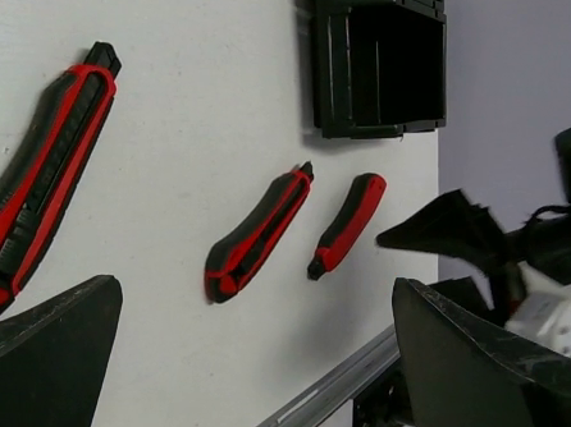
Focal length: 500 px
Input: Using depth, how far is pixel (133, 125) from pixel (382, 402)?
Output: about 19.0in
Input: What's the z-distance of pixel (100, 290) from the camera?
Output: about 5.3in
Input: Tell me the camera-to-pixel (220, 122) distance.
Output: about 15.0in
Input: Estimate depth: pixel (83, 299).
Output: about 4.8in
